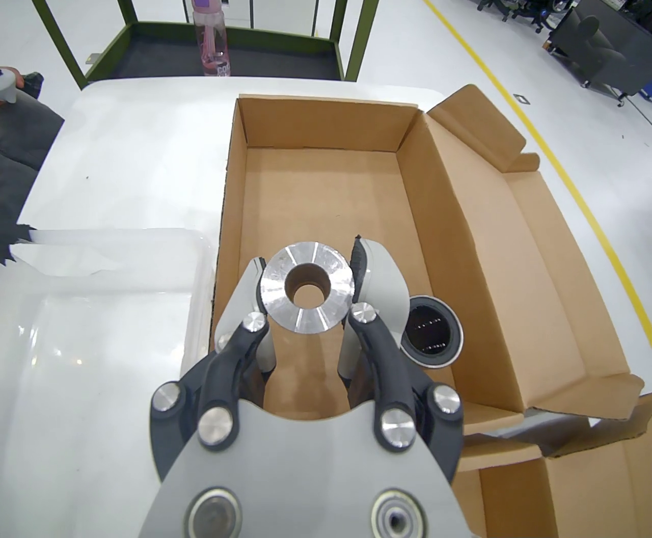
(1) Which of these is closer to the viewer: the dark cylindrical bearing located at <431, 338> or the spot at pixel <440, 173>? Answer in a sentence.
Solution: Measured from the camera, the closer of the dark cylindrical bearing located at <431, 338> and the spot at pixel <440, 173> is the dark cylindrical bearing located at <431, 338>.
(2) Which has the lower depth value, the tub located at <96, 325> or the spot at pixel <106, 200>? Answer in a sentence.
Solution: Between the tub located at <96, 325> and the spot at pixel <106, 200>, the one that comes first in depth is the tub located at <96, 325>.
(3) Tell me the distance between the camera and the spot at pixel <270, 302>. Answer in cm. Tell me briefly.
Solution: The spot at pixel <270, 302> sits 10.1 centimeters from the camera.
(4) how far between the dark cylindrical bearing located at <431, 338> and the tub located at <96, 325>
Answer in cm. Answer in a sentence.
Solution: The vector from the dark cylindrical bearing located at <431, 338> to the tub located at <96, 325> has a length of 29.3 centimeters.
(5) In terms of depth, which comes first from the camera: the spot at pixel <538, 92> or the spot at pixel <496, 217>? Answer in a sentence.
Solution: Measured from the camera, the closer of the spot at pixel <538, 92> and the spot at pixel <496, 217> is the spot at pixel <496, 217>.
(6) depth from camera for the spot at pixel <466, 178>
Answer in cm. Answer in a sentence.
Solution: The spot at pixel <466, 178> lies at roughly 26.1 centimeters from the camera.
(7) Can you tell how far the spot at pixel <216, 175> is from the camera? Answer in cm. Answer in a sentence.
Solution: The spot at pixel <216, 175> appears at a camera distance of 30.0 centimeters.
